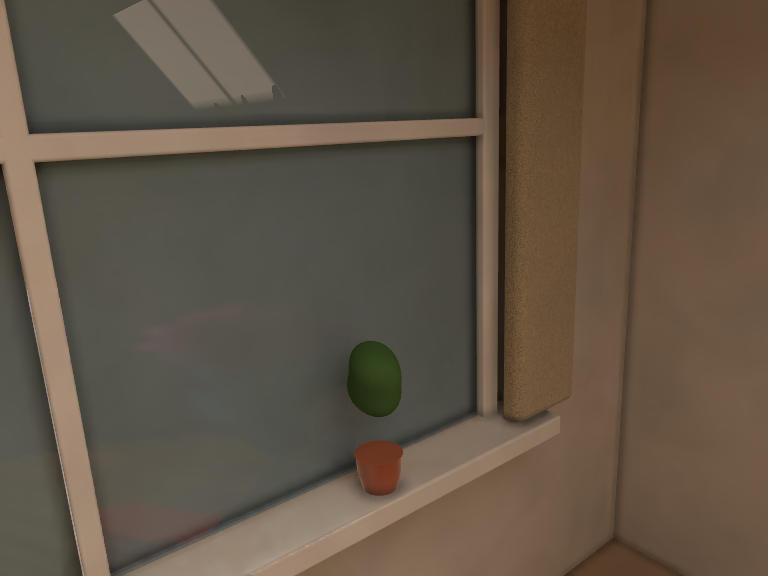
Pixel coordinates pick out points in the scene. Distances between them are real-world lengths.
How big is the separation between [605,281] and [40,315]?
2011 mm

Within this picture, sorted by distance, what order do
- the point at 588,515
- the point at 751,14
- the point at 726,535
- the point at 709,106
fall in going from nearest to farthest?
the point at 751,14, the point at 709,106, the point at 726,535, the point at 588,515

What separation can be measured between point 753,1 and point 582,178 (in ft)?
2.516

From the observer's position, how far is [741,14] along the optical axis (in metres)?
2.046

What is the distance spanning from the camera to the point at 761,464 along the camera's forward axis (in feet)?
7.463

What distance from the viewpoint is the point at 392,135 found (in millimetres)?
1588

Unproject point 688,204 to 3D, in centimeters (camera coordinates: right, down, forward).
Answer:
(115.1, -31.6, 230.4)

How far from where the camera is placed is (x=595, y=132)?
222.7 cm

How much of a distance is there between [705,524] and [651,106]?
5.571ft

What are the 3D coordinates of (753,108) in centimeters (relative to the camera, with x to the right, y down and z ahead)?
(125.6, -61.0, 207.1)

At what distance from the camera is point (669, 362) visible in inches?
97.85

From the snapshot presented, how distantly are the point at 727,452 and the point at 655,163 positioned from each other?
3.797 feet

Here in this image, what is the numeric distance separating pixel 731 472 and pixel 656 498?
38.3cm

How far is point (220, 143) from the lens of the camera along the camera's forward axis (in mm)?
1307

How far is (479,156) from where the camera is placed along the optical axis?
1.821 metres

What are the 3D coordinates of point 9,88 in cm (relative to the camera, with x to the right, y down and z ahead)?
(-64.9, -34.6, 105.7)

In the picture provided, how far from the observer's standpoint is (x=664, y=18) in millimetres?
2244

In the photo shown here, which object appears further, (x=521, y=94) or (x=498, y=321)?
(x=498, y=321)

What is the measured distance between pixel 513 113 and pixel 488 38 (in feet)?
0.739

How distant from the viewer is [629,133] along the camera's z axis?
93.14 inches

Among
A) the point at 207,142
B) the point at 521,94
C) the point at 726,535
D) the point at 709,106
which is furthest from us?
the point at 726,535

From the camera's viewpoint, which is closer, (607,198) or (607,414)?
(607,198)

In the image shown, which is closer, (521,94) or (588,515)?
(521,94)
